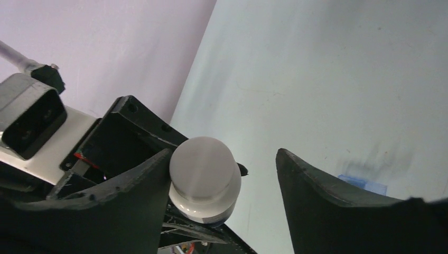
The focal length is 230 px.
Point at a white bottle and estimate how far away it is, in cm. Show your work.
Location: (204, 169)
Opposite edges: (170, 170), (239, 189)
Size in pixels = √((239 − 170)² + (189 − 170)²) = 72 px
Real size ≈ 4.3 cm
Depth = focal length × real size / size in pixels = 230 × 4.3 / 72 = 13.7 cm
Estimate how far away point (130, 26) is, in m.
0.642
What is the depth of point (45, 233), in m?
0.047
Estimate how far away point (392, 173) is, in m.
0.319
